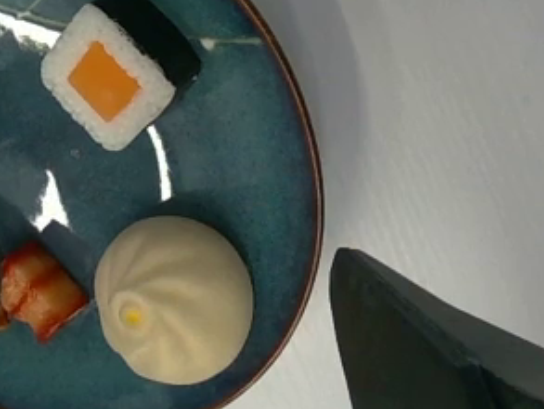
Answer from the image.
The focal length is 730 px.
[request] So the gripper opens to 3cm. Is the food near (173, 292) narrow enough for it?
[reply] nope
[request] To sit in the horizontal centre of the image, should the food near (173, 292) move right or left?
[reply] right
